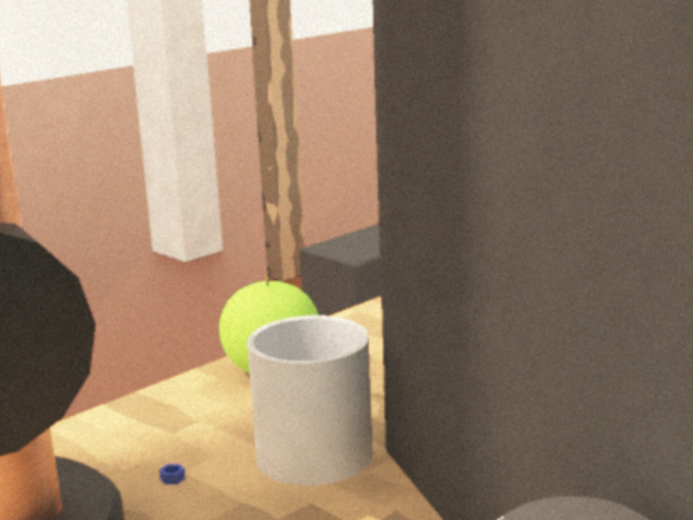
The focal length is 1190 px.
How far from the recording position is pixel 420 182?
60.3cm

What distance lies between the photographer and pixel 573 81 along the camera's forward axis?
0.44 m

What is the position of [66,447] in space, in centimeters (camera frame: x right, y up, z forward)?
(-17.0, -11.4, 74.3)

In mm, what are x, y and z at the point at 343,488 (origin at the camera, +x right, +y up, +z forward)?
(-2, -130, 678)

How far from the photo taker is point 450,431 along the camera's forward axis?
611mm

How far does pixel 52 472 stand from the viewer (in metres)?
0.59

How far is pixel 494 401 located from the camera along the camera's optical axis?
552 mm

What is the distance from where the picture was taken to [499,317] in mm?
533

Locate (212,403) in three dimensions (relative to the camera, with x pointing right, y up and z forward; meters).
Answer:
(-0.087, -0.094, 0.792)

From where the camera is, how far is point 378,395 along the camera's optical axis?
2.600 ft

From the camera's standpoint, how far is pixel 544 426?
0.50m

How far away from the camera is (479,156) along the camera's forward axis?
53.0 cm
